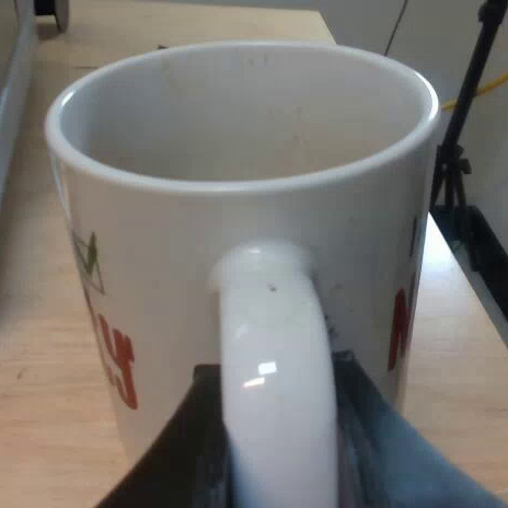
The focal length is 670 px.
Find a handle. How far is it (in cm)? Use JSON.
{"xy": [277, 388], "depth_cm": 9.1}
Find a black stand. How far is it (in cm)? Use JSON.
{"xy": [452, 218], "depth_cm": 136.4}
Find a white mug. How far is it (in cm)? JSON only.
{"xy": [203, 242], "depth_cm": 12.4}
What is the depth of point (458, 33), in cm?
115.8
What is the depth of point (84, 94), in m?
0.159
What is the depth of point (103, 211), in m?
0.130
